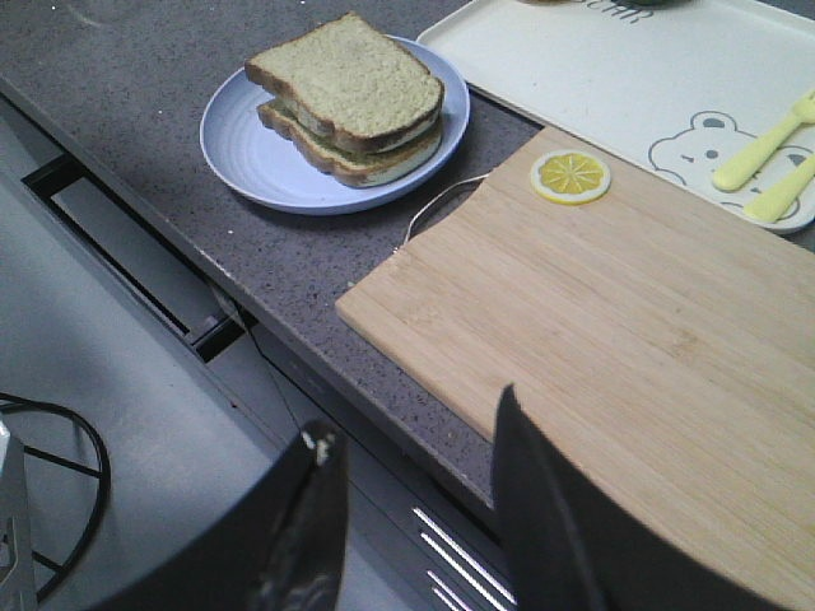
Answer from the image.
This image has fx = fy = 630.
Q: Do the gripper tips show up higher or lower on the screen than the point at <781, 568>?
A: higher
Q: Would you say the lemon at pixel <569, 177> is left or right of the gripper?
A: right
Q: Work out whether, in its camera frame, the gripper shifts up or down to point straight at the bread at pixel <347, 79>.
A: up
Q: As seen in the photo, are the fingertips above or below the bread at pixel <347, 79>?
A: below
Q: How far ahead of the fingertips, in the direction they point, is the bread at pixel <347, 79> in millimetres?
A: 427 millimetres
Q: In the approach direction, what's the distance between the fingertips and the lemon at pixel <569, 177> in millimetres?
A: 368 millimetres
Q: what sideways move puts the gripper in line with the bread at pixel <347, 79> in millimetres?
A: 51 millimetres left
